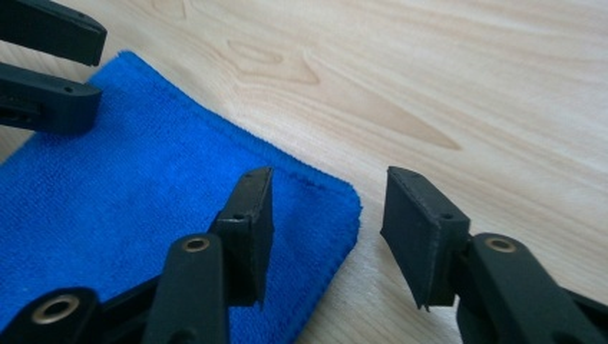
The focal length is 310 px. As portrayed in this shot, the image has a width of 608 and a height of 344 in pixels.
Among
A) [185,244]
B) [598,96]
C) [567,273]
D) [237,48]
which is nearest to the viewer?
[185,244]

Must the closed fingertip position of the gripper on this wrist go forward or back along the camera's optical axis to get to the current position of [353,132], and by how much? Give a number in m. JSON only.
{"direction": "forward", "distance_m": 0.029}

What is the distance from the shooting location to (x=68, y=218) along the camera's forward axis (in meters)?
0.115

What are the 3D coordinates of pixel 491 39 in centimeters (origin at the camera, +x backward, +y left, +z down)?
(-15.4, -9.4, -6.6)

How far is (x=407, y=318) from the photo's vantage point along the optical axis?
0.108 metres

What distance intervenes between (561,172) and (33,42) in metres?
0.240

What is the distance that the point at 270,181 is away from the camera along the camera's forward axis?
89 millimetres

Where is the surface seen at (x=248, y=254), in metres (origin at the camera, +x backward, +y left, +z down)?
(-0.070, 0.012, 0.019)

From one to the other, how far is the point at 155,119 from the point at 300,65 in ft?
0.248

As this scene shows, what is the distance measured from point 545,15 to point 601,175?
0.089 meters

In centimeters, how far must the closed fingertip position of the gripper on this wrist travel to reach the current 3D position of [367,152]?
3.4

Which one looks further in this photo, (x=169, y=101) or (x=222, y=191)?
(x=169, y=101)

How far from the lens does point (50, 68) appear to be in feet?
0.605

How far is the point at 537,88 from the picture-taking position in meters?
0.140

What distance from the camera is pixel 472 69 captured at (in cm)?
14.8

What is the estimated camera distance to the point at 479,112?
5.43 inches

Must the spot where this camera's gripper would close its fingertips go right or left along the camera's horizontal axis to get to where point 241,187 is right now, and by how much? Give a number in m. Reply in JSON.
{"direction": "left", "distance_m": 0.025}

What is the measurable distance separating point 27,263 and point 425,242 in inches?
5.16

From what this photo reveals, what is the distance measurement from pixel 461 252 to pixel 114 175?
12.4 centimetres

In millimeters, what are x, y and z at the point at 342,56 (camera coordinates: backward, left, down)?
(-161, -20, -60)

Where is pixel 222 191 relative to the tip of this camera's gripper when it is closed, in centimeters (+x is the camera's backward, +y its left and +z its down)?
(-0.3, 3.9, 0.1)

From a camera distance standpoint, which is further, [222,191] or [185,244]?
[222,191]

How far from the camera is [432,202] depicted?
76 millimetres

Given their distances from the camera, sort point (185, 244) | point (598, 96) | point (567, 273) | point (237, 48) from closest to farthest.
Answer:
point (185, 244), point (567, 273), point (598, 96), point (237, 48)

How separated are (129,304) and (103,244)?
5.8 cm

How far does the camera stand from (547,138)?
5.08 inches
